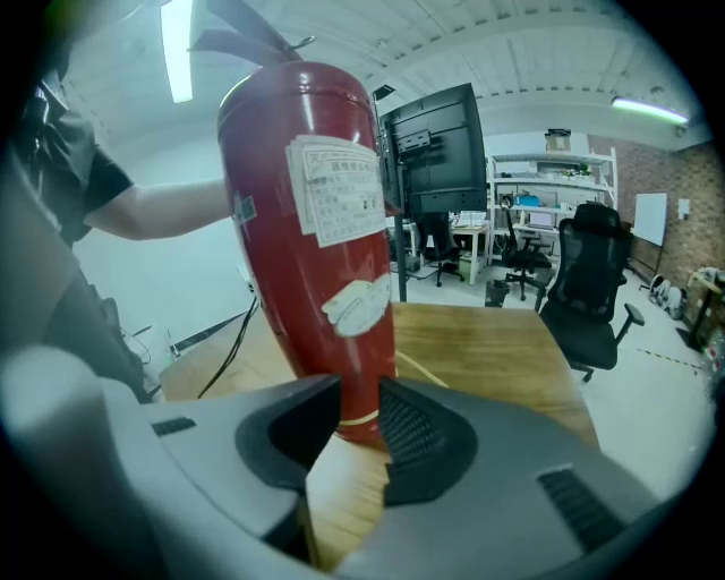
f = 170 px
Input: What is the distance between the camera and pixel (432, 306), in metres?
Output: 0.487 metres.
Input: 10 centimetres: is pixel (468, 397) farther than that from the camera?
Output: No.
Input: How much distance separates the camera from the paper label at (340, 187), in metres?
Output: 0.087 metres.
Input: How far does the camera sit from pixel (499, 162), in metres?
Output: 2.045 metres.
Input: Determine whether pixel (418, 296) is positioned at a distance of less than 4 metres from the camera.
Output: Yes.
